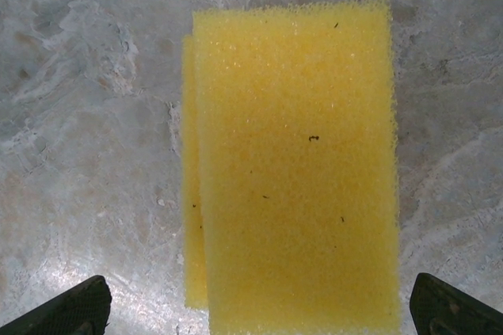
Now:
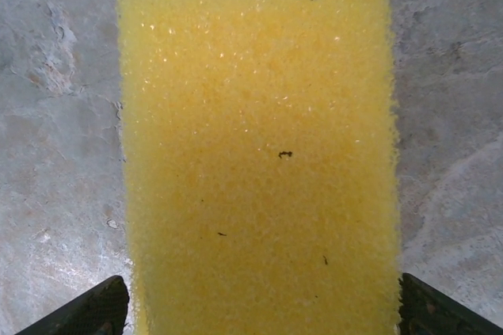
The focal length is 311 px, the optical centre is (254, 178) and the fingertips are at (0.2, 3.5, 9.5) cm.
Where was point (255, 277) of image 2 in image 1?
[290, 230]
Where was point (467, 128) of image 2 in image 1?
[453, 128]
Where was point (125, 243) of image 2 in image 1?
[171, 218]
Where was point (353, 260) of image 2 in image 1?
[363, 218]
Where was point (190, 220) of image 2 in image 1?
[242, 186]
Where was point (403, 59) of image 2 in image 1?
[401, 72]
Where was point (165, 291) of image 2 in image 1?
[221, 240]
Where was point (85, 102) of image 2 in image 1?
[143, 102]
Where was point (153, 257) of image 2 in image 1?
[212, 215]
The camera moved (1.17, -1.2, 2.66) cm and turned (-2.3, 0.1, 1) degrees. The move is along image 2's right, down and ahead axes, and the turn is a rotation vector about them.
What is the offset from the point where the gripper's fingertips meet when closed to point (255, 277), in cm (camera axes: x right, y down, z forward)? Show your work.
Match in image 1: (290, 230)
Lens distortion: small
With the camera's turn undone = (290, 230) rotated by (2.3, -0.1, -1) degrees = (290, 217)
Parallax in y = 217 - 277 = -60 px
Pixels from centre = 217 - 178 = 39 px
Depth = (focal length * move down - pixels from centre * move ahead) / parallax = (311 * (-1.2) - 39 * 2.66) / (-60) = (-373.2 - 103.74) / (-60) = -476.94 / (-60) = 7.9 cm
Right of the camera = (x - centre x) * depth / focal length = (255 - 254) * 7.9 / 311 = 0.0 cm
Down from the camera = (y - centre y) * depth / focal length = (277 - 178) * 7.9 / 311 = 2.5 cm
From the fingertips = (right, down, depth) - fingertips = (0.0, 2.5, 7.9) - (0.2, 3.5, 9.5) = (-0.2, -1.0, -1.6) cm
Between the fingers? maybe
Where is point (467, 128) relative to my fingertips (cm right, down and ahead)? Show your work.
Match in image 1: (453, 128)
Lens distortion: small
With the camera's turn undone = (453, 128) rotated by (2.3, -0.1, -1) degrees = (453, 112)
Parallax in y = 112 - 128 = -16 px
Pixels from centre = 112 - 178 = -66 px
Depth = (focal length * move down - pixels from centre * move ahead) / parallax = (311 * (-1.2) - (-66) * 2.66) / (-16) = (-373.2 - (-175.56)) / (-16) = -197.64 / (-16) = 12.4 cm
Right of the camera ≈ 8.7 cm
Down from the camera ≈ -2.0 cm
From the fingertips = (right, down, depth) - fingertips = (8.7, -2.0, 12.4) - (0.2, 3.5, 9.5) = (8.5, -5.5, 2.9) cm
Between the fingers? no
